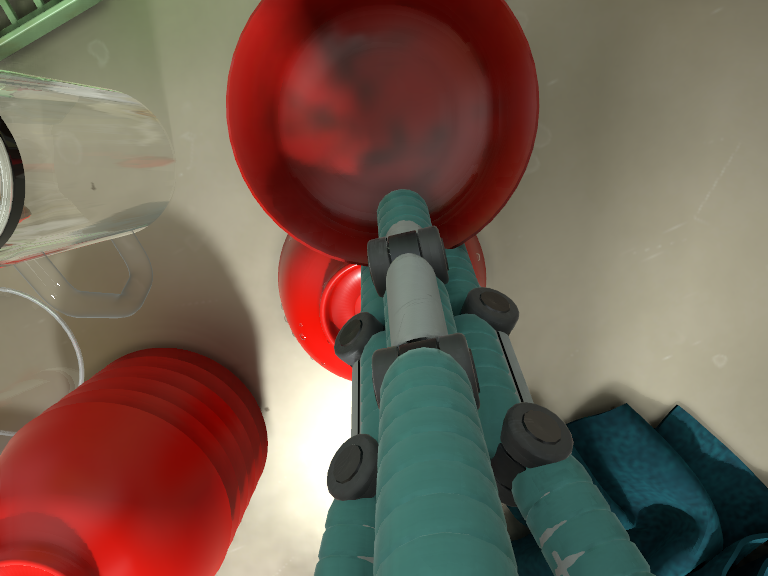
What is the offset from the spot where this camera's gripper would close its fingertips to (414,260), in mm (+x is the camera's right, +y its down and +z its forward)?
(-2, 3, -44)

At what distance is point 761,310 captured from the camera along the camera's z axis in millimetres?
286

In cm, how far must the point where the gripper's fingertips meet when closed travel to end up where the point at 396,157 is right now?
3.7

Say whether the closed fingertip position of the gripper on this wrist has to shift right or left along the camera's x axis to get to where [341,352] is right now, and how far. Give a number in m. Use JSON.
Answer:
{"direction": "left", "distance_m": 0.020}

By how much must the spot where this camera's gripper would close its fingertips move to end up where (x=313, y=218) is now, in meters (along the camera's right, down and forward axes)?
(-0.031, -0.012, 0.005)

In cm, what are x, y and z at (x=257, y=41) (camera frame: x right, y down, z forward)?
(-3.7, -7.1, 16.4)

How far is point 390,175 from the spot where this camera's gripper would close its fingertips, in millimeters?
33

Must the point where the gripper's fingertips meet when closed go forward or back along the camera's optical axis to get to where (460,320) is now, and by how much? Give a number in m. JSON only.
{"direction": "back", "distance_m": 0.031}

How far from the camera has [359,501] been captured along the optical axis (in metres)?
0.116

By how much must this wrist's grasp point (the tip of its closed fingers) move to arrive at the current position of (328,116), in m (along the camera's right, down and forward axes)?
(-0.027, -0.047, 0.012)

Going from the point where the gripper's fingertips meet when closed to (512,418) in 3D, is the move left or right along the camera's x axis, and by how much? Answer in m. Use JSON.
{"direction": "right", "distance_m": 0.018}

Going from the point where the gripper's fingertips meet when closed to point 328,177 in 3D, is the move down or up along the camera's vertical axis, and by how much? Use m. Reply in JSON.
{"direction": "up", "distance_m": 0.027}

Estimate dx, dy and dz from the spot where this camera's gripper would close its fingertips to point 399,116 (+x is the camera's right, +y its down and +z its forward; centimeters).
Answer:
(-0.3, -4.7, 1.2)

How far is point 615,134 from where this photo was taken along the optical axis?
26.9 cm

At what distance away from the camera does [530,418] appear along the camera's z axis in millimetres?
118

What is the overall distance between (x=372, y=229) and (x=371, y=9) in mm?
68

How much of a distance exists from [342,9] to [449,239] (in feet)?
0.256

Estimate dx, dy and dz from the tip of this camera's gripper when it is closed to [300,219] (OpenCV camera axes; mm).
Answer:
(-35, -12, 1)

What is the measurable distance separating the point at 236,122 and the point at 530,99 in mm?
85

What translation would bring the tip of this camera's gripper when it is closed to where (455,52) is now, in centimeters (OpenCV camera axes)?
(1.4, -6.5, 0.4)
